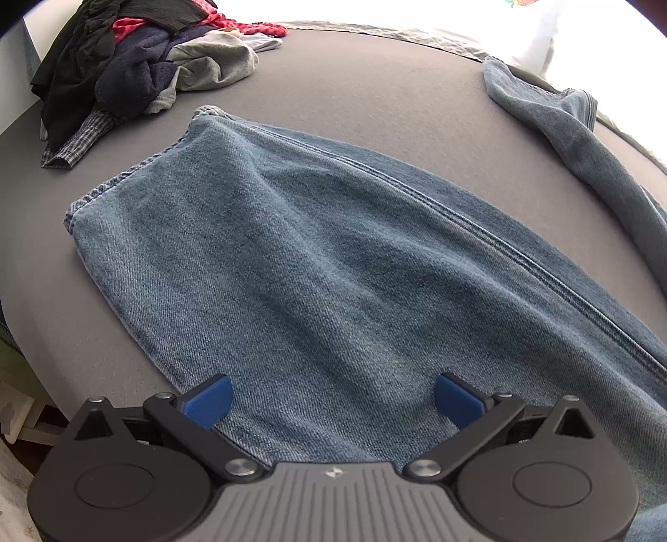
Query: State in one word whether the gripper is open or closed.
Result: Open
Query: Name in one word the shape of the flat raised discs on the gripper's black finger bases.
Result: Round
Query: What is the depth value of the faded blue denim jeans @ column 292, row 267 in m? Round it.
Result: 0.16 m.
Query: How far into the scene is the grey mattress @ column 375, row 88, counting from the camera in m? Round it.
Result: 0.31 m.
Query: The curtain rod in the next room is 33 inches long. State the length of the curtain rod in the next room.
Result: 33 inches
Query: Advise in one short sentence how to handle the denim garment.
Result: Pinch the denim by its hem and lift it slowly so it doesn't bunch up.
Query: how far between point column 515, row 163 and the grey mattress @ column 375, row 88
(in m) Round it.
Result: 0.19 m.
